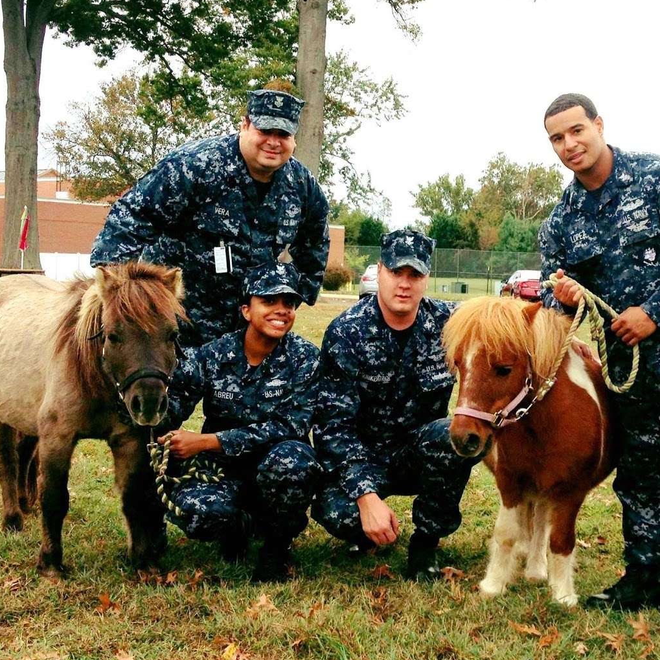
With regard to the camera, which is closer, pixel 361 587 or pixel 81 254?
pixel 361 587

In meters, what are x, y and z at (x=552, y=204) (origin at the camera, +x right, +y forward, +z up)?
(21.20, 69.63, 11.89)

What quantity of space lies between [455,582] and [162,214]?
2786 millimetres

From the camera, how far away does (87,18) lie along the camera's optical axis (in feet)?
61.7

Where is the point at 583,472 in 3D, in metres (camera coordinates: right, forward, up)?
(1.29, 3.71, -0.72)

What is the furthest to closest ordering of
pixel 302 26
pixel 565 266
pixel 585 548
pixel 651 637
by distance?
pixel 302 26
pixel 585 548
pixel 565 266
pixel 651 637

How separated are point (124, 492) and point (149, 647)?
106cm

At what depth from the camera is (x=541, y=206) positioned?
7188cm

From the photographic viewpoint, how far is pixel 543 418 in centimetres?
368

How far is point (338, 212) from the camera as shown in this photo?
209 ft

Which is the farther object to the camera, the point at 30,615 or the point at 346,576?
the point at 346,576

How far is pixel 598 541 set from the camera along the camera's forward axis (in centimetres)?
504

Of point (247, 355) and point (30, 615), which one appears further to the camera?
point (247, 355)

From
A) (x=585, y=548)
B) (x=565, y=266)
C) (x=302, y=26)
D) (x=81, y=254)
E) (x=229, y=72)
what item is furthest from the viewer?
(x=81, y=254)

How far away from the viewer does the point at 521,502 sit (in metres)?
3.97

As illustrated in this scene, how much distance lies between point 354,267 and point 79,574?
4345 centimetres

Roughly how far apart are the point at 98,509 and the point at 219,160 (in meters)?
2.69

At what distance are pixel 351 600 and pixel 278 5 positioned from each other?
711 inches

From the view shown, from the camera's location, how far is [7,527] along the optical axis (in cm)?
485

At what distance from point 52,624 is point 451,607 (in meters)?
1.95

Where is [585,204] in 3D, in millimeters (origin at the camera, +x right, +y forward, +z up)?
(1363, 3910, 671)

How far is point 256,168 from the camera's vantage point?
4.60m

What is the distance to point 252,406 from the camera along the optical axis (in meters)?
4.21
